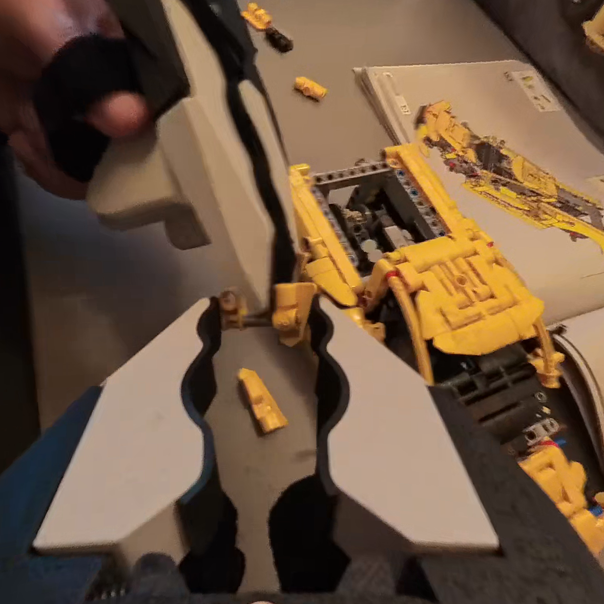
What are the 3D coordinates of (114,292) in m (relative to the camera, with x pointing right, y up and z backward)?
(-0.108, 0.004, -0.230)

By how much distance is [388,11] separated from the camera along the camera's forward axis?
1.470 feet

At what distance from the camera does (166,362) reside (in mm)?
97

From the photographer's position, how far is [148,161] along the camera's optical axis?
13.7 cm

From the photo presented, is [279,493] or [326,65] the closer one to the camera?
[279,493]

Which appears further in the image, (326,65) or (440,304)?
(326,65)

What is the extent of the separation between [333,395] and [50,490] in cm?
6.3

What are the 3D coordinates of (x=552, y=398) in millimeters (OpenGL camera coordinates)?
(159, -64, -274)

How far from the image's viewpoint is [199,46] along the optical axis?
5.46 inches

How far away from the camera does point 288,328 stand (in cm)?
13.8

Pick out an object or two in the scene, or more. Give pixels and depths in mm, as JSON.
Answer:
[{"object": "open instruction booklet", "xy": [523, 172], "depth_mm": 367}, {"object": "desk", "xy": [352, 28], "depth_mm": 417}, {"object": "yellow model", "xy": [454, 294], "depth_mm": 204}]

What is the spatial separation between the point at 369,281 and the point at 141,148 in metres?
0.122

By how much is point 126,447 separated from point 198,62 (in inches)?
4.58

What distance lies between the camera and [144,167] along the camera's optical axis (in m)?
0.137

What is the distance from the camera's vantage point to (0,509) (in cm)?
6.0

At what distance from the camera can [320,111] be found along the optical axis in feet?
1.153

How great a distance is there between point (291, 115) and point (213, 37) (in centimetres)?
17.9
